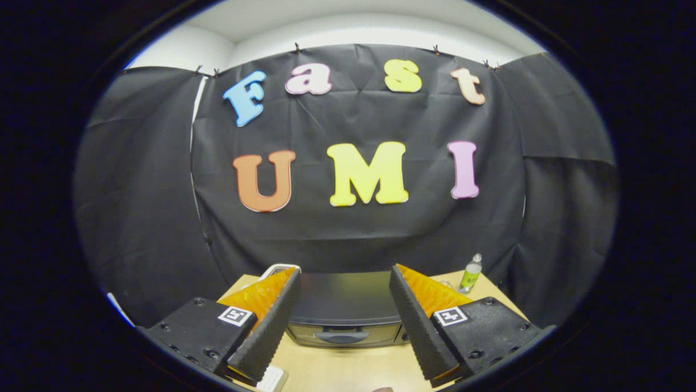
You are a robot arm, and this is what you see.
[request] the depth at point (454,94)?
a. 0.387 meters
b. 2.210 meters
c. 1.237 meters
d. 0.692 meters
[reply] d. 0.692 meters
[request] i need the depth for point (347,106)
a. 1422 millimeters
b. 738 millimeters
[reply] b. 738 millimeters
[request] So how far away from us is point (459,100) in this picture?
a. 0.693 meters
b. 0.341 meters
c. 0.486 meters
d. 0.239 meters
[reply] a. 0.693 meters
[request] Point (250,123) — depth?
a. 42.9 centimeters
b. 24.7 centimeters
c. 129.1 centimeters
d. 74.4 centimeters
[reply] d. 74.4 centimeters
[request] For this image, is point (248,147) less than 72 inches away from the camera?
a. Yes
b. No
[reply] a. Yes
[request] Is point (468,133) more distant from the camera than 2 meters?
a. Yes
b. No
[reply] b. No
